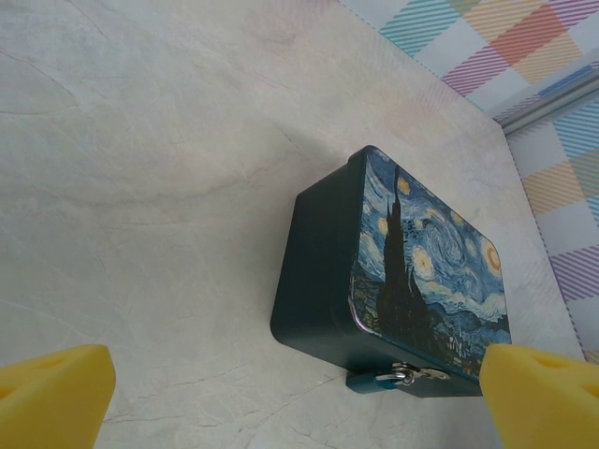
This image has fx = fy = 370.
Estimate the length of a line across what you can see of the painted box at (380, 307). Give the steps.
True size ≈ 14.6 cm
Edges: (342, 367), (447, 206)
Size in pixels = √((447 − 342)² + (367 − 206)²) = 192 px
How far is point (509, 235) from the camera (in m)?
0.57
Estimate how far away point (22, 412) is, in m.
0.07
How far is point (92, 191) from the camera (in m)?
0.20
